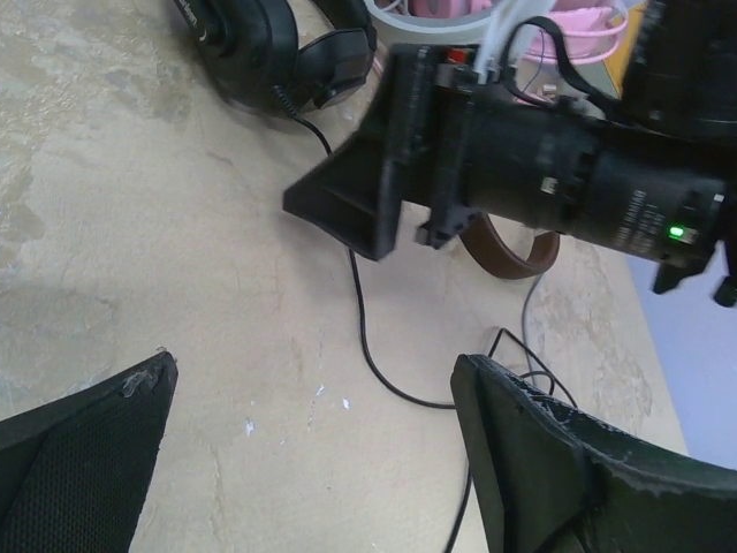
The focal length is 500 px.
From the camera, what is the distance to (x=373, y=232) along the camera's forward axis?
0.258m

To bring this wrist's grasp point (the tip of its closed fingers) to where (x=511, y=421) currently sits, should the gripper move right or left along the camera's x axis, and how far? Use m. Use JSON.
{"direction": "right", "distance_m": 0.044}

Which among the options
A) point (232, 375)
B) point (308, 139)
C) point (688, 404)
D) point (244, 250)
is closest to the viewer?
point (232, 375)

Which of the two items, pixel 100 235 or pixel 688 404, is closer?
pixel 100 235

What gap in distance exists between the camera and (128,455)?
109 mm

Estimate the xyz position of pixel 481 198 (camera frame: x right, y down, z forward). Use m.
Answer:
(0.055, -0.038, 0.244)

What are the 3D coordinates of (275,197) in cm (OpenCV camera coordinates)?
(-6.2, -5.3, 32.9)

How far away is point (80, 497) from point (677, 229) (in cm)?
22.3

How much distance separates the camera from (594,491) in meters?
0.073

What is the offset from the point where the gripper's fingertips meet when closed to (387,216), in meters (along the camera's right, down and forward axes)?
(0.022, -0.056, 0.096)

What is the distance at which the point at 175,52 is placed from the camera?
1.012ft

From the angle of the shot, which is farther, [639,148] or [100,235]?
[100,235]

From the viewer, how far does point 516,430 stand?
10.4 centimetres

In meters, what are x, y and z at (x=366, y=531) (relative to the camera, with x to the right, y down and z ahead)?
(-0.001, 0.154, 0.296)

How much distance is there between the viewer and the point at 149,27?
30.1 cm

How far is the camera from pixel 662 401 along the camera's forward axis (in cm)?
71.0

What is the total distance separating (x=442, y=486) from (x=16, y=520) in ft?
1.046

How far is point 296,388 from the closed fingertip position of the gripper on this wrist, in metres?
0.153

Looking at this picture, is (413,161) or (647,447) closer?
(647,447)

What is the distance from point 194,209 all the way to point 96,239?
0.194ft

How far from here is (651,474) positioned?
0.211 feet

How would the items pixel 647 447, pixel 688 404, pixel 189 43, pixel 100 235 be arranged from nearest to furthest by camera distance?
pixel 647 447 < pixel 100 235 < pixel 189 43 < pixel 688 404

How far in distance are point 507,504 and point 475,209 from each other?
191 millimetres

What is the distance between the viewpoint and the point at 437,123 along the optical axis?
23.5 cm

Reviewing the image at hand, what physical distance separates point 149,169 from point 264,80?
0.087 meters

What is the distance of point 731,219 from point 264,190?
0.815 feet

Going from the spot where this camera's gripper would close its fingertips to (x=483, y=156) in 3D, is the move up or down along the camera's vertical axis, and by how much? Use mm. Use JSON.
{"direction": "up", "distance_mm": 83}
